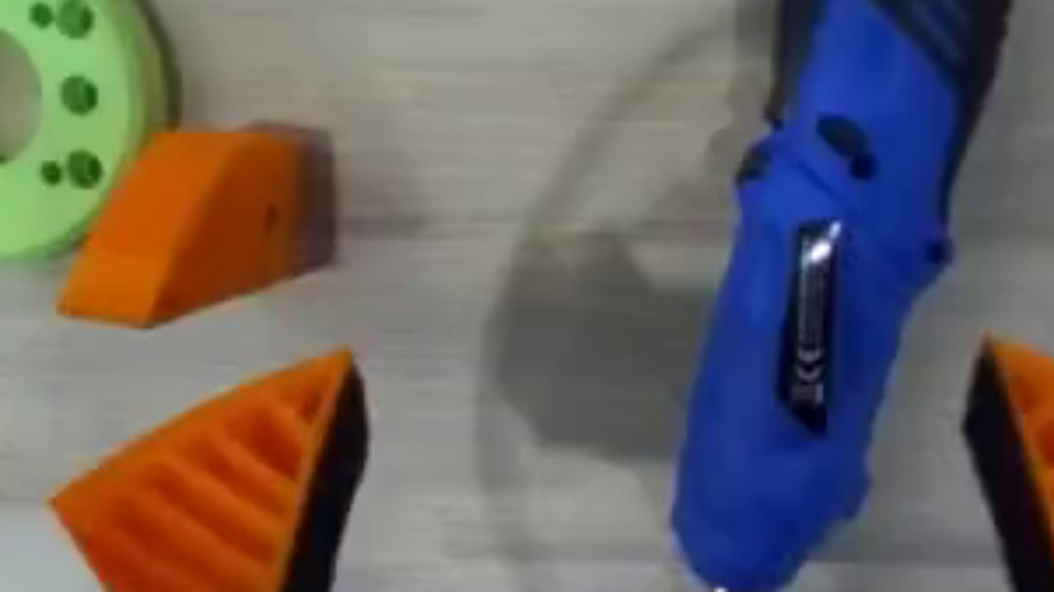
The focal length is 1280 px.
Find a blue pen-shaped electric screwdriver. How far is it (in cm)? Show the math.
Position in the image: (891, 22)
Edges: (738, 192), (949, 244)
Span in the image = sqrt((949 - 738)**2 + (244 - 192)**2) = 217 px
Real span ~ 5.2 cm
Depth = focal length * real span / span in the image = 1280 * 5.2 / 217 = 30.7 cm
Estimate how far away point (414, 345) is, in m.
0.354
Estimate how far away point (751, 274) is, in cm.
30.7
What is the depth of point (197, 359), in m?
0.359
